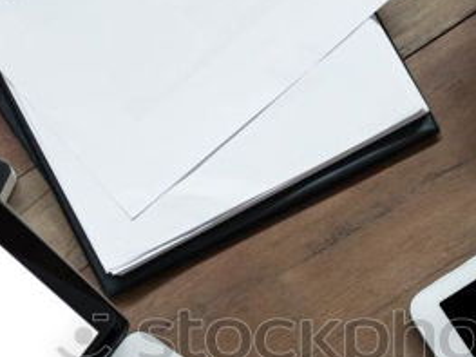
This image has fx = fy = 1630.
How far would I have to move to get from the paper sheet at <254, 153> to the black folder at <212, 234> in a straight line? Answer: 5.5 centimetres
